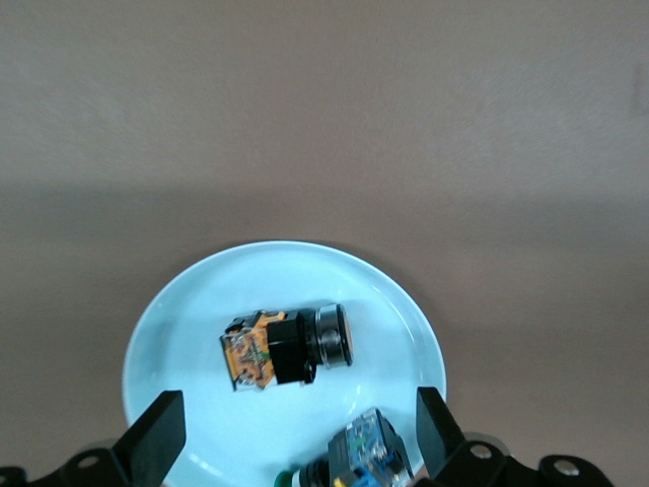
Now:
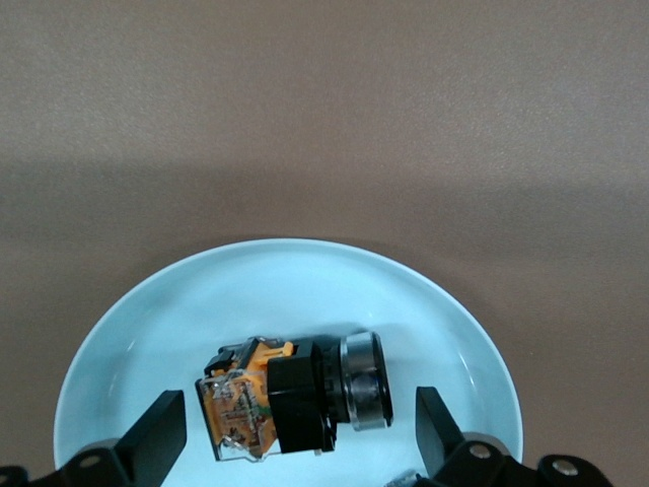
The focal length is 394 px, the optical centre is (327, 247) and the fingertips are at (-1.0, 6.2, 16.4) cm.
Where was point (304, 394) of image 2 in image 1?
[292, 344]
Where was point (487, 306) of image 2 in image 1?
[421, 287]
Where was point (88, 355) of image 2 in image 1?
[145, 324]
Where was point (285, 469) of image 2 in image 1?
[280, 396]
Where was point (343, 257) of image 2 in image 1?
[320, 254]
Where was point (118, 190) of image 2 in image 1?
[163, 210]
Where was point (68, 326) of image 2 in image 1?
[129, 305]
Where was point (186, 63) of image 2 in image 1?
[210, 122]
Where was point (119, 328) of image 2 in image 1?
[165, 305]
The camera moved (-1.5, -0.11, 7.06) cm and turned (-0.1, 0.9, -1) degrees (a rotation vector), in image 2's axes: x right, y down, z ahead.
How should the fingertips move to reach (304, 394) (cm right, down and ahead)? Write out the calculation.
Match in image 1: (292, 344)
Lens distortion: small
Corrected for the turn = (292, 344) rotated by (0.1, -0.9, 1) degrees = (284, 343)
Disparity in y = 343 - 394 = -51 px
Pixels from centre = 343 - 247 = 96 px
Depth = (focal length * move down - pixels from centre * move ahead) / disparity = (394 * (-0.11) - 96 * 7.06) / (-51) = (-43.34 - 677.76) / (-51) = -721.1 / (-51) = 14.1 cm
Right of the camera = (x - centre x) * depth / focal length = (304 - 327) * 14.1 / 394 = -0.8 cm
Down from the camera = (y - centre y) * depth / focal length = (394 - 247) * 14.1 / 394 = 5.3 cm
From the fingertips = (right, down, depth) - fingertips = (-0.8, 5.3, 14.1) - (-1.0, 6.2, 16.4) = (0.2, -0.9, -2.3) cm
Would closing now pinch that exact spot? maybe
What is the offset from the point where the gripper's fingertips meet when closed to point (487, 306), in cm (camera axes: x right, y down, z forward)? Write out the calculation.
Match in image 1: (421, 287)
Lens distortion: small
Corrected for the turn = (421, 287) rotated by (0.1, -0.9, 1) degrees = (414, 288)
Disparity in x = 414 - 487 = -73 px
Pixels from centre = 414 - 327 = 87 px
Depth = (focal length * move right - pixels from centre * move ahead) / disparity = (394 * (-1.5) - 87 * 7.06) / (-73) = (-591 - 614.22) / (-73) = -1205.22 / (-73) = 16.5 cm
Right of the camera = (x - centre x) * depth / focal length = (487 - 327) * 16.5 / 394 = 6.7 cm
Down from the camera = (y - centre y) * depth / focal length = (306 - 247) * 16.5 / 394 = 2.5 cm
From the fingertips = (right, down, depth) - fingertips = (6.7, 2.5, 16.5) - (-1.0, 6.2, 16.4) = (7.7, -3.7, 0.1) cm
Would closing now pinch that exact spot? no
